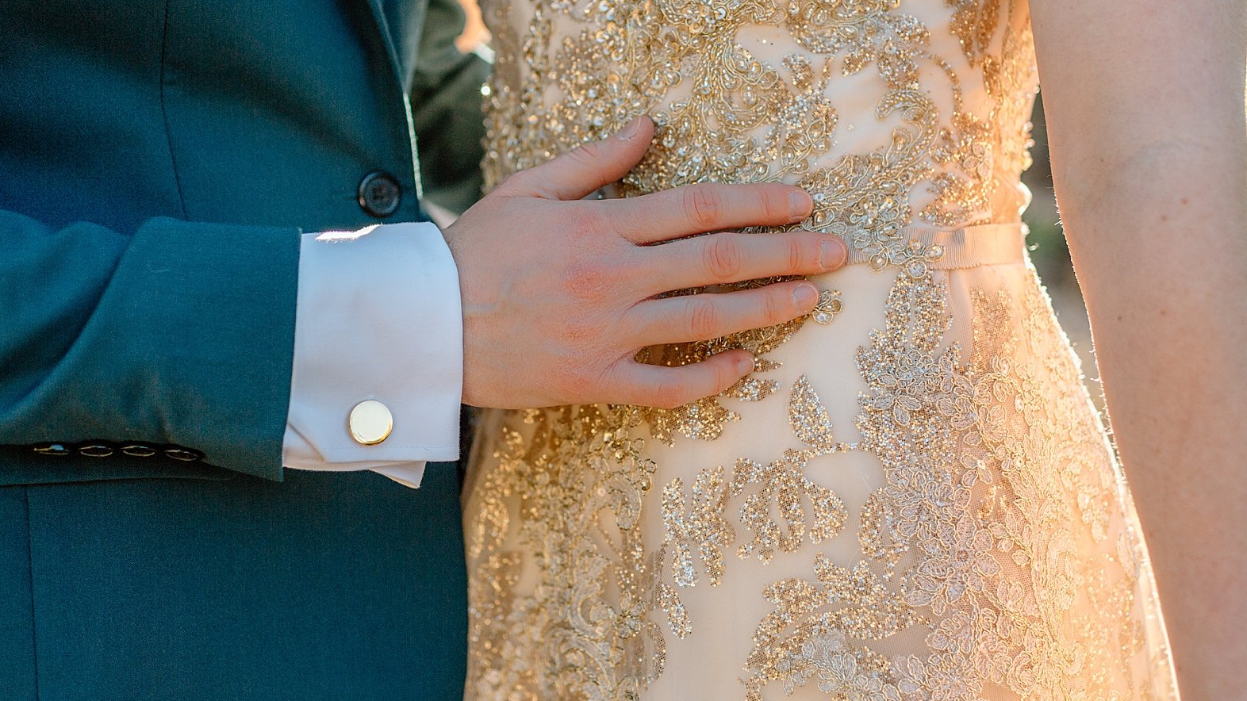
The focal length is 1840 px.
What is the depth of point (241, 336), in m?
0.808
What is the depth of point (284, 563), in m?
0.883
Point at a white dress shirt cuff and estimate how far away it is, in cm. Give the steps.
Pixel: (377, 350)
Opposite edges: (367, 467), (384, 227)
Size in pixels = sqrt((384 - 367)**2 + (467 - 227)**2) = 241 px
Actual size ~ 11.0 cm
Distance = focal length * actual size / size in pixels = 1840 * 11.0 / 241 = 84.0 cm
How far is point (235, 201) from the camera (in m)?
0.893
